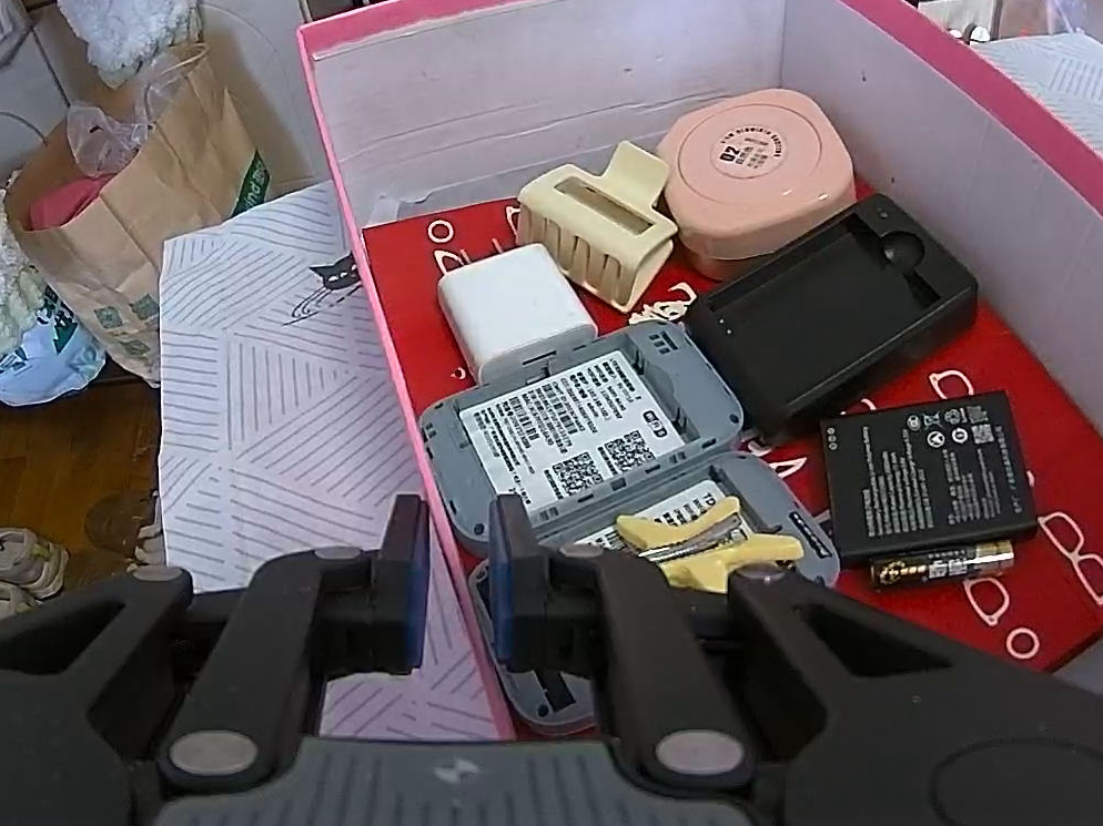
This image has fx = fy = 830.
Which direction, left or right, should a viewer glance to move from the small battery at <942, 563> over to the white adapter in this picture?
Left.
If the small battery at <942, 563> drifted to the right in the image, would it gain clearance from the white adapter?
Yes.
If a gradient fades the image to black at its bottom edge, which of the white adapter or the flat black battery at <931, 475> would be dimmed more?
The flat black battery.
